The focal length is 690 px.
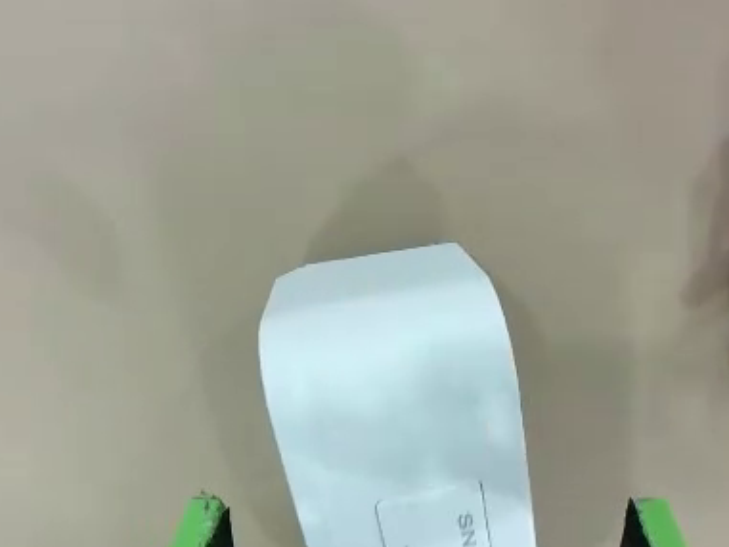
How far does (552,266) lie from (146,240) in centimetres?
11.4

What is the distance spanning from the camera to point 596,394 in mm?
200

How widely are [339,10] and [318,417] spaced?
0.11 m

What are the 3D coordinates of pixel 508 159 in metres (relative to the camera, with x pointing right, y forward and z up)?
(0.039, 0.185, 0.031)

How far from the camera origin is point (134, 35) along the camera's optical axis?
0.18m

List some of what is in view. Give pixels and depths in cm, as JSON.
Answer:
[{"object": "tan table", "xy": [56, 159], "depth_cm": 18.4}, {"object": "digital clock", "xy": [389, 391], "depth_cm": 12.8}]

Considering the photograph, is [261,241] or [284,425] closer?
[284,425]

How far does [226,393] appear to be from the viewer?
0.20 m

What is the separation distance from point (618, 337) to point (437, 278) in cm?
8.4

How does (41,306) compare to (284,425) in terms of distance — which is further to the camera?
(41,306)

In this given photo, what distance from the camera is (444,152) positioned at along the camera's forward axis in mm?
184

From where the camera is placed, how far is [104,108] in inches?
7.12

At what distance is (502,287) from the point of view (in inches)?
7.59

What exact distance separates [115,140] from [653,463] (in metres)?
0.19

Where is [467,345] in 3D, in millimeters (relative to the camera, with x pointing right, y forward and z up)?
(19, 127, -13)

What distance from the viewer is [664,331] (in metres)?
0.20

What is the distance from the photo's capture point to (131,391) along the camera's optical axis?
19.9cm

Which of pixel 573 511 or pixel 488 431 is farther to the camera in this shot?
pixel 573 511
